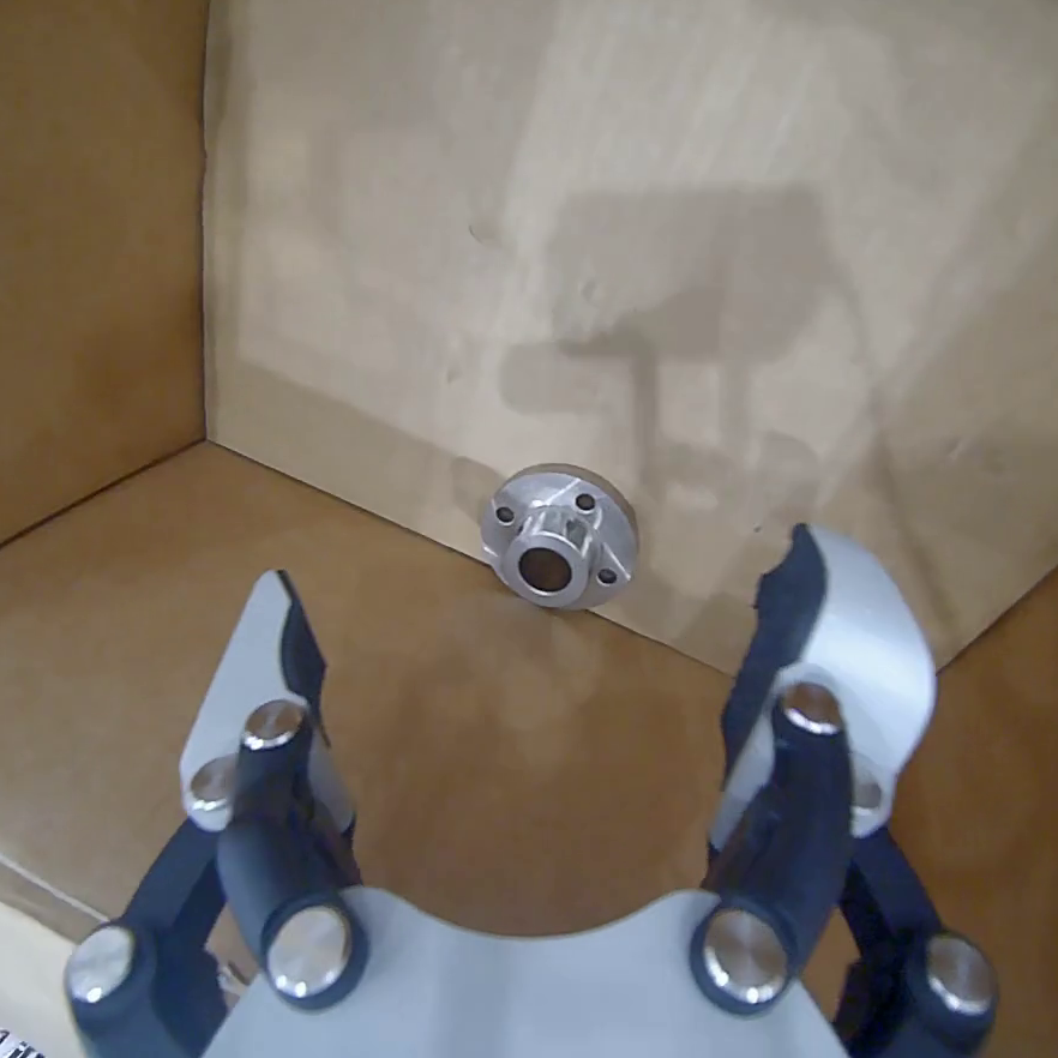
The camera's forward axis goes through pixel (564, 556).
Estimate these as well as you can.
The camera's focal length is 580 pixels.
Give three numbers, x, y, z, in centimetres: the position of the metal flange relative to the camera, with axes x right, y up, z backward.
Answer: 0.3, 0.6, -19.1
